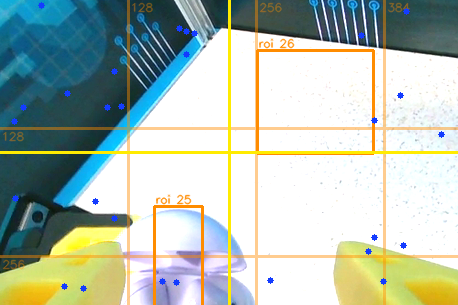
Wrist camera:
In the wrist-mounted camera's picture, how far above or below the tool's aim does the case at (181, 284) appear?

0.025 m down

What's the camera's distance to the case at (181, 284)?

0.116 m

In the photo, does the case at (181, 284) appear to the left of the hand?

yes

